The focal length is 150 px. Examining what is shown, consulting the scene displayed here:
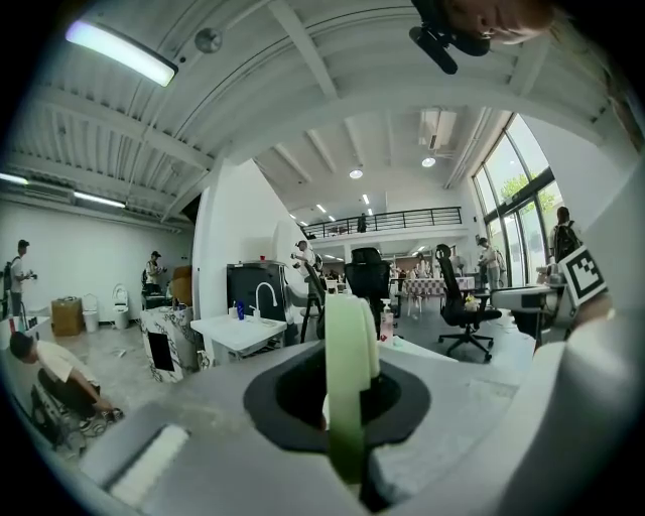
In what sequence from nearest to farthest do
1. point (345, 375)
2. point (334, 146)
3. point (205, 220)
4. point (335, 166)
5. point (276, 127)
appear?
point (345, 375), point (276, 127), point (205, 220), point (334, 146), point (335, 166)

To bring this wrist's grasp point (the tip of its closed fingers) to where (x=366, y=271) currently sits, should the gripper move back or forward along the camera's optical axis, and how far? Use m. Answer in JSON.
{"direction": "forward", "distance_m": 1.379}

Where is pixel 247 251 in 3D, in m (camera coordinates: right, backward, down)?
(-1.517, -2.706, -0.191)

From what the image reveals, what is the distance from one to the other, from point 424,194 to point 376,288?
6.467m

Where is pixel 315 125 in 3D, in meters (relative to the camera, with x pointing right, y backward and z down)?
(-0.105, -1.183, -1.325)

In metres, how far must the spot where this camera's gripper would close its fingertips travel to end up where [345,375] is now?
0.048

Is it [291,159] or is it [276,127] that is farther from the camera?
[291,159]

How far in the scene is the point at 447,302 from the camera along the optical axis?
1264 mm

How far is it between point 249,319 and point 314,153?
6.744 m

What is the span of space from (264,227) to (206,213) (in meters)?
1.831

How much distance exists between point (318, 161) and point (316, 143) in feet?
3.822

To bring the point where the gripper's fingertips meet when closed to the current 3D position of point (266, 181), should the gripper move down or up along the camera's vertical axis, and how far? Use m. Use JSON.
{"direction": "up", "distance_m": 2.038}

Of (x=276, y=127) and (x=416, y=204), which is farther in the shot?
(x=416, y=204)

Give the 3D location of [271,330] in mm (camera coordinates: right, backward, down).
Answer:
(-386, -975, 481)

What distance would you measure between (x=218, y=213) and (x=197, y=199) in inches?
67.54

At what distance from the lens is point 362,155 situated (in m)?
5.590

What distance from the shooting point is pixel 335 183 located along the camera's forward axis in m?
6.938

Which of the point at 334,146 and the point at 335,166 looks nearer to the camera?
the point at 334,146

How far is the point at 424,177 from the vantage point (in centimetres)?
553.1

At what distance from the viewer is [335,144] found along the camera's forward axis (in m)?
5.136

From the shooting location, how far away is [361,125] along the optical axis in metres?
4.090

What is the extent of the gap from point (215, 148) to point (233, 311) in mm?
2121

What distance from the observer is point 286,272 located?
75.26 inches

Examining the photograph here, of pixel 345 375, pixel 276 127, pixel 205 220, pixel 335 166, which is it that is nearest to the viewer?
pixel 345 375

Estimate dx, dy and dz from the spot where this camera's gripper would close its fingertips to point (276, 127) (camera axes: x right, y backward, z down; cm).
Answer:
(-50.1, -105.7, -137.4)

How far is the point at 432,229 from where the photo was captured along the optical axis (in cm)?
546.3

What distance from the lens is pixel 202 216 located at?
2006 millimetres
